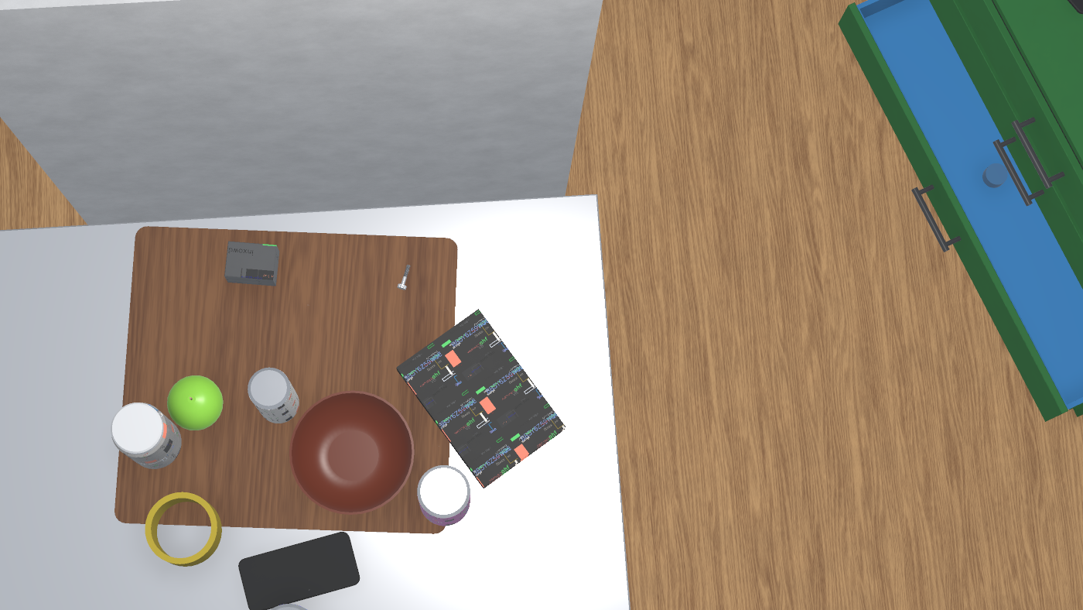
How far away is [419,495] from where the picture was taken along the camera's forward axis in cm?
238.9

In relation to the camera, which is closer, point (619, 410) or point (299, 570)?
point (299, 570)

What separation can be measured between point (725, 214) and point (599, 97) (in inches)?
12.36

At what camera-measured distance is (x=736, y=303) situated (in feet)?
11.304

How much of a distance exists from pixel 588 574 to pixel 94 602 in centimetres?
63.4

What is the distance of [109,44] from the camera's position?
2480 millimetres

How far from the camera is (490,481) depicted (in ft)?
8.180

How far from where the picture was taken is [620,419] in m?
3.396

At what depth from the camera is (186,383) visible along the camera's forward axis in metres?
2.468

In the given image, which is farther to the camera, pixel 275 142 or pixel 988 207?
pixel 988 207

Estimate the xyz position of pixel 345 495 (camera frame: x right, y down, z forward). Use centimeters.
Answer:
(-25.4, 24.6, 249.6)

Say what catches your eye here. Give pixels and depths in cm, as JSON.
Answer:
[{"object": "bowl", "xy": [351, 452], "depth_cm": 251.3}, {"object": "phone", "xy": [298, 571], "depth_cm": 247.7}]

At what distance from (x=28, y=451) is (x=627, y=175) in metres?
1.350

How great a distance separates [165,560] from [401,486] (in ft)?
1.019

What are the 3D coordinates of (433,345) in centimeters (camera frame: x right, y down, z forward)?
(-14.1, 5.3, 252.6)

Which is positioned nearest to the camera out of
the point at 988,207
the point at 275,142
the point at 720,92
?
the point at 275,142

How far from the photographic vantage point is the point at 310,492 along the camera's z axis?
247.4cm

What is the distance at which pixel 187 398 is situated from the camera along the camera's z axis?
96.76 inches
